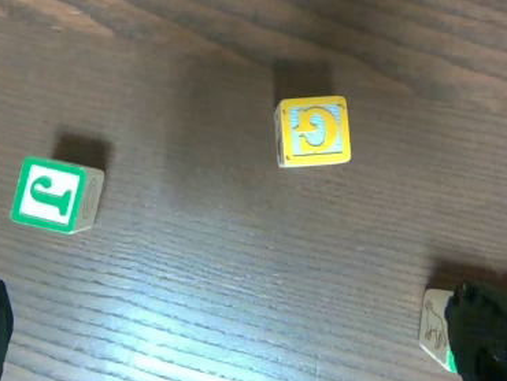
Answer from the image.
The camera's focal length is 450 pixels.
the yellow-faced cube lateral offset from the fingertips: Right by 4 cm.
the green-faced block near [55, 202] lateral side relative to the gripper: Left.
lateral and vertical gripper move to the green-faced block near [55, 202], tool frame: Left by 8 cm, down by 4 cm.
